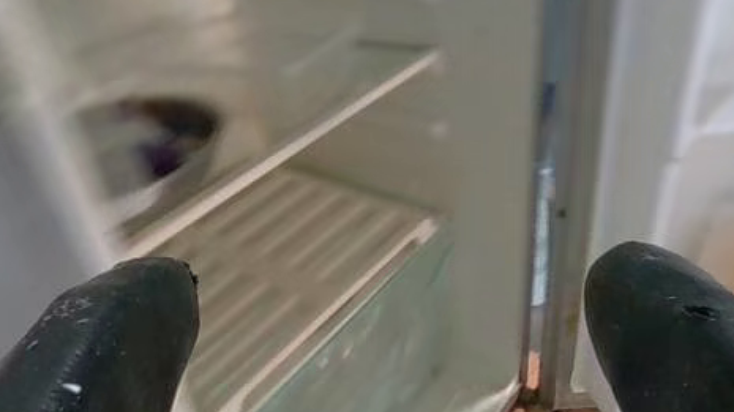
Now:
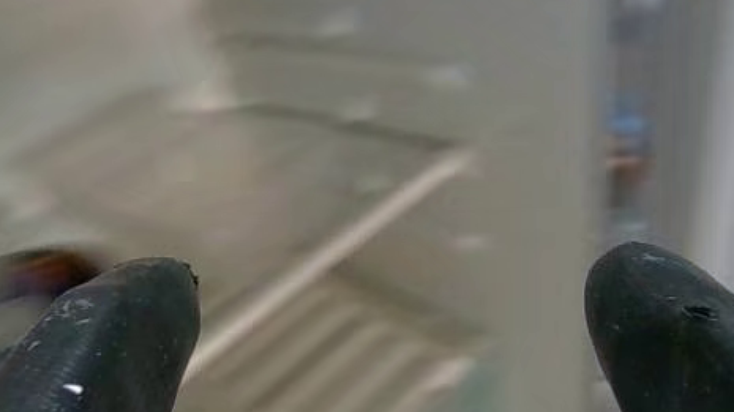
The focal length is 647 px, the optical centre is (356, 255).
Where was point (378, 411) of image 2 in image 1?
[381, 251]
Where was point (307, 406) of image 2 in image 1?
[324, 250]
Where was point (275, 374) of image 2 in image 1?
[293, 233]
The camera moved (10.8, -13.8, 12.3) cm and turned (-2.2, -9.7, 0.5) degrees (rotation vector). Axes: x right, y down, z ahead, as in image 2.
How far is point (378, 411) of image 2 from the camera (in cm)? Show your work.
Same point in image 1: (381, 251)
Lens distortion: small
With the camera's turn undone = (381, 251) rotated by (2.2, 9.7, -0.5) degrees = (492, 225)
Parallax in y = 225 − 411 = -186 px
Pixels from centre = 225 − 255 = -30 px
Depth = (focal length × move down − pixels from centre × move ahead) / parallax = (647 × (-13.8) − (-30) × 12.3) / (-186) = (-8928.6 − (-369)) / (-186) = -8559.6 / (-186) = 46.0 cm
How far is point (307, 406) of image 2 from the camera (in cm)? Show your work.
Same point in image 1: (324, 250)
Lens distortion: small
With the camera's turn undone = (324, 250) rotated by (2.2, 9.7, -0.5) degrees = (434, 225)
Parallax in y = 225 − 406 = -181 px
Pixels from centre = 225 − 255 = -30 px
Depth = (focal length × move down − pixels from centre × move ahead) / parallax = (647 × (-13.8) − (-30) × 12.3) / (-181) = (-8928.6 − (-369)) / (-181) = -8559.6 / (-181) = 47.3 cm
